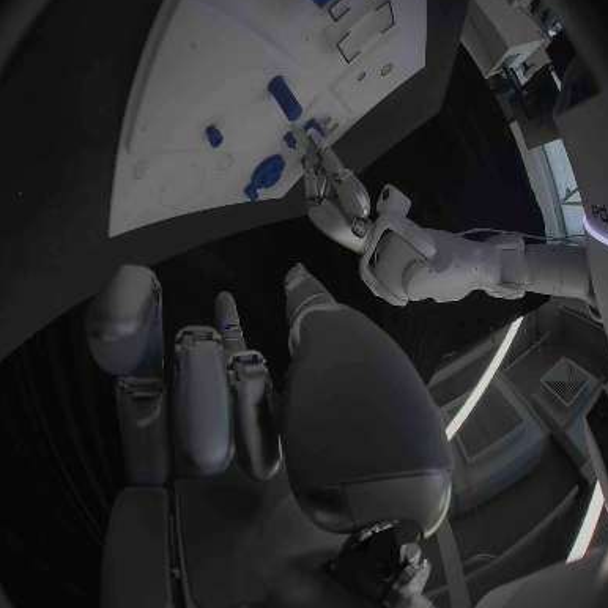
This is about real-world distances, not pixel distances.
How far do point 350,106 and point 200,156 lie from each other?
0.240 metres

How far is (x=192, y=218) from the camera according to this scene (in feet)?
1.021

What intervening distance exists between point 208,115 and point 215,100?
0.014m

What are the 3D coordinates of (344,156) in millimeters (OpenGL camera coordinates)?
(108, 306, -502)

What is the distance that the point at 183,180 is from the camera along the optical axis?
21.2cm

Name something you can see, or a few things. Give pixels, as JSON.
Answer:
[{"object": "board", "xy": [210, 79]}]

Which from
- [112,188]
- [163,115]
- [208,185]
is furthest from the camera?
[208,185]

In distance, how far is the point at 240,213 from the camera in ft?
1.398

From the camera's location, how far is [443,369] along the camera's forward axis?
228.4cm

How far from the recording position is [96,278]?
8.30 inches

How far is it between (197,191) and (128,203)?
0.321ft

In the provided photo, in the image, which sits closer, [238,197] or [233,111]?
[233,111]

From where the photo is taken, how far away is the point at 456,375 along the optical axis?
2.173 m

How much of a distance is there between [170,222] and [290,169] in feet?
0.776

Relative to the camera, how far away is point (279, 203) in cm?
53.0

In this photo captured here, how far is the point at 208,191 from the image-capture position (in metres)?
0.269

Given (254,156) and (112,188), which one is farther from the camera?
(254,156)

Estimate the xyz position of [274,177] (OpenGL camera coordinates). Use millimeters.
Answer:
(-46, 173, -336)
